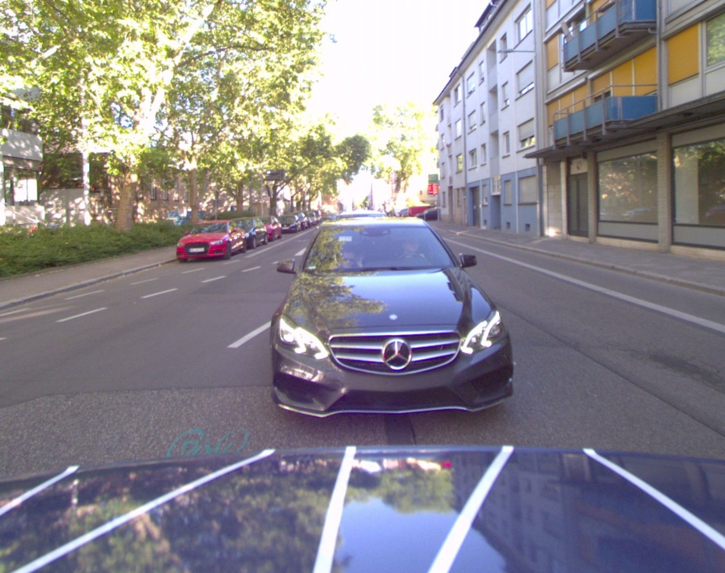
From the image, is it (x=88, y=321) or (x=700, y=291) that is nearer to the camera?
(x=88, y=321)

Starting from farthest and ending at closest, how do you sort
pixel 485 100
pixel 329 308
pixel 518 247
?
pixel 485 100
pixel 518 247
pixel 329 308

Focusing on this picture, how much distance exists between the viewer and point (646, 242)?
14.2 meters

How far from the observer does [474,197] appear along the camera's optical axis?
3557 centimetres

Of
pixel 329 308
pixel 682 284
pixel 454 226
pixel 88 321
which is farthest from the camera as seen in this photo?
pixel 454 226

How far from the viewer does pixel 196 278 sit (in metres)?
12.6

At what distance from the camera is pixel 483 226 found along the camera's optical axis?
3217cm

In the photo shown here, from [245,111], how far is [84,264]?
2026 cm

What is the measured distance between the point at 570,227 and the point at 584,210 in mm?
1344

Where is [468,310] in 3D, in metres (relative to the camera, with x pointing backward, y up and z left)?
(-3.87, -0.17, -0.86)

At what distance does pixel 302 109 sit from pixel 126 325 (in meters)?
26.7

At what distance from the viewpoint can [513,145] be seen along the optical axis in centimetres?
2459

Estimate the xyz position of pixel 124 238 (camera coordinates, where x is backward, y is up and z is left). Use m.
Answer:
(-17.29, 1.87, 9.05)

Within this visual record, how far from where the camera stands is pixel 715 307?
317 inches

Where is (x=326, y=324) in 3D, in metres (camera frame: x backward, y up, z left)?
(-3.55, -0.26, 0.28)

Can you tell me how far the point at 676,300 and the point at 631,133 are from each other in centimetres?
668

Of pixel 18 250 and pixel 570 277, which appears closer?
pixel 570 277

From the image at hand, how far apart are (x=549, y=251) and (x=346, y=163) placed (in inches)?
1983

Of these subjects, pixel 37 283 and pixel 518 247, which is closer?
pixel 37 283

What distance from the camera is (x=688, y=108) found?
33.9 ft

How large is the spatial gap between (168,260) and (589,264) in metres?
14.0

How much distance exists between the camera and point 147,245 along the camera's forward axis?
1889 centimetres

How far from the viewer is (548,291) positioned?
9.48 meters
